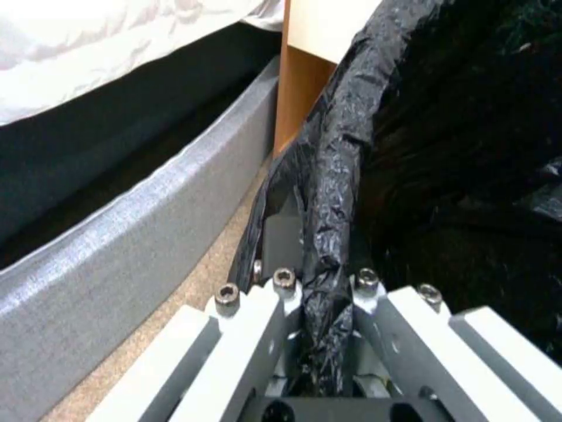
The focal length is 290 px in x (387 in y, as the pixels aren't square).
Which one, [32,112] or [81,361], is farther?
[81,361]

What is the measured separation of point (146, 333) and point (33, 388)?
0.500 ft

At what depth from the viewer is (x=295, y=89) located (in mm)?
696

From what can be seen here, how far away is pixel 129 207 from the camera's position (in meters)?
0.415

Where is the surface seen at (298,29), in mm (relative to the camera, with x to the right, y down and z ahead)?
(39, -277, 583)

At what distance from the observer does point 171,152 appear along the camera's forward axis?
1.618 ft

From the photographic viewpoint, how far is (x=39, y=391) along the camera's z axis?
1.257 ft

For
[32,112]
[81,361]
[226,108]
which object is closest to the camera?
[32,112]

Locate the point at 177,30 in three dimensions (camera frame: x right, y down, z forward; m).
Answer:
(-0.143, -0.188, 0.398)

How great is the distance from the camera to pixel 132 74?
40.3cm

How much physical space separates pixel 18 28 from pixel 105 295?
10.58 inches

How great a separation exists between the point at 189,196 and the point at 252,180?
251 mm

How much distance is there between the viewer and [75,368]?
418 millimetres

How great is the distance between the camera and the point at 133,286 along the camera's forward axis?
0.450m

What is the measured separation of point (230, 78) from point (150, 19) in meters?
0.245

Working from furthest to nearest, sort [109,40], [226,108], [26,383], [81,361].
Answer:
[226,108]
[81,361]
[26,383]
[109,40]

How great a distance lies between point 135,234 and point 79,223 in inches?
2.76

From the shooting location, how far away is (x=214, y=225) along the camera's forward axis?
1.974 feet

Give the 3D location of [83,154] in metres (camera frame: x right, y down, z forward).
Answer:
(-0.266, -0.056, 0.385)

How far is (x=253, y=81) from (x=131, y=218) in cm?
37.6

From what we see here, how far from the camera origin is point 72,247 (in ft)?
1.201

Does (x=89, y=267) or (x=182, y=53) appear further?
(x=182, y=53)

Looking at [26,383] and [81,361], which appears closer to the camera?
[26,383]
